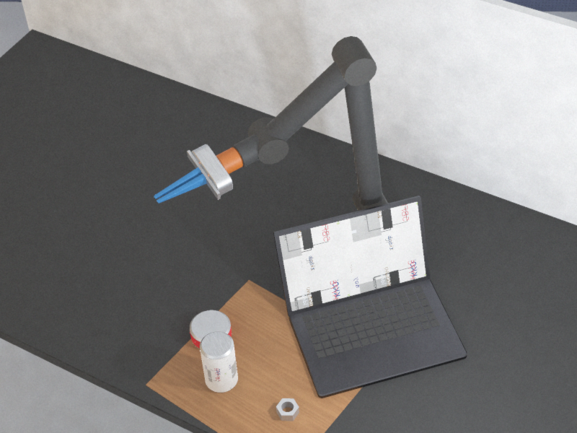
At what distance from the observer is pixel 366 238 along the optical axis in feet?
7.685

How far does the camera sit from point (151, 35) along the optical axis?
283.4 centimetres

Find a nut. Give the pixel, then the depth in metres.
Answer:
(286,404), 2.220 metres

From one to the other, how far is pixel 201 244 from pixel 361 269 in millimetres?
385

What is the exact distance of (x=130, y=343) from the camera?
92.44 inches

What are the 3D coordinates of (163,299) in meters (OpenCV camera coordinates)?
(-0.268, 0.178, 2.424)

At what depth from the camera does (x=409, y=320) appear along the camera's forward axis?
234.6cm

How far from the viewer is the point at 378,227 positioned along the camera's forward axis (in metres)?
2.340

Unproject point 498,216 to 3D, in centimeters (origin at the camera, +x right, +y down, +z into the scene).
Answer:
(47.2, -0.1, 254.8)

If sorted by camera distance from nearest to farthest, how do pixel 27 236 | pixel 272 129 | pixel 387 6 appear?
pixel 272 129
pixel 387 6
pixel 27 236

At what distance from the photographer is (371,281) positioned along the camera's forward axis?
2383 mm

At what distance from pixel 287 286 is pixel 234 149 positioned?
1.035 ft

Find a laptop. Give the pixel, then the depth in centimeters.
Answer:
(364,297), 239.0 centimeters

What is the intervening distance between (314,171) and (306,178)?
0.030 metres

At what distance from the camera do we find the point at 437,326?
2.331 metres

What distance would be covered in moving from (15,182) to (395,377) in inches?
40.87

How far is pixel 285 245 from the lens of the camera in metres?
2.301

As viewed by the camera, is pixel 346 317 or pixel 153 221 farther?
pixel 153 221

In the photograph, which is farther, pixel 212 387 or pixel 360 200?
pixel 360 200
